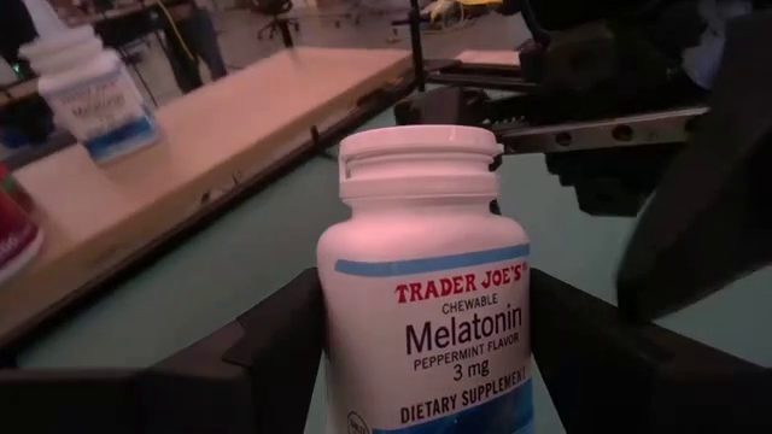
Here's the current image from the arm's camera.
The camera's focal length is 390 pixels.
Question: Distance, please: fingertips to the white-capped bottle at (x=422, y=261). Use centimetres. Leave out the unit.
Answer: 3.3

